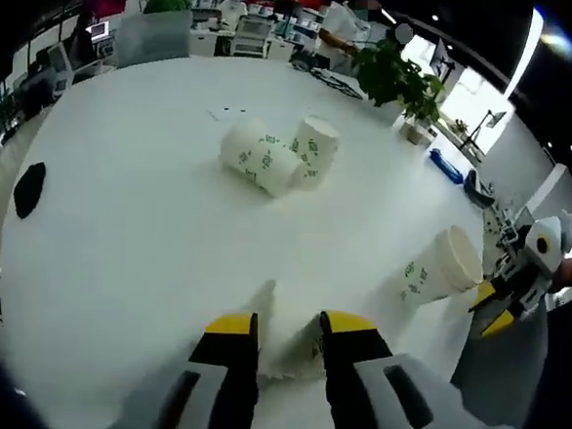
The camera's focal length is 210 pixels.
nearer of point column 246, row 269 and point column 278, row 166: point column 246, row 269
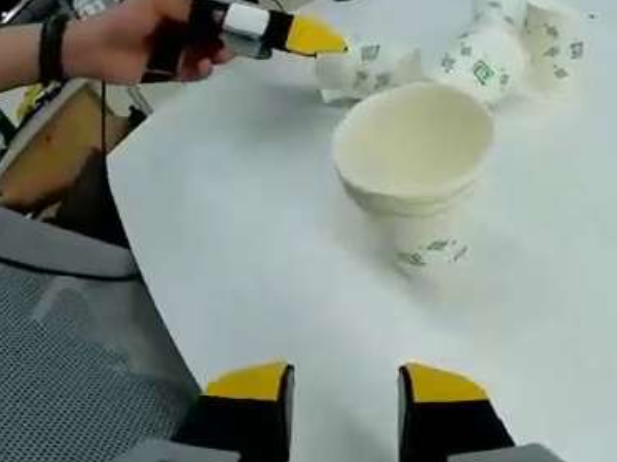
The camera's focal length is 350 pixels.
nearer of point column 406, row 198 and point column 419, row 102: point column 406, row 198
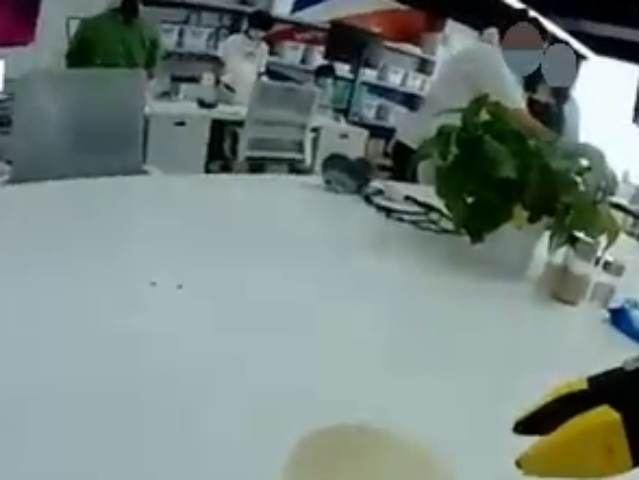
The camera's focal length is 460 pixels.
nearer of point column 392, row 350 and point column 235, row 3: point column 392, row 350
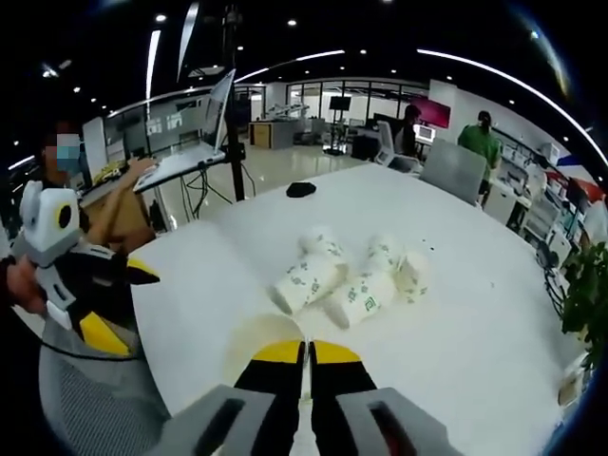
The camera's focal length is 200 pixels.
nearer of point column 422, row 352 and point column 179, row 201: point column 422, row 352
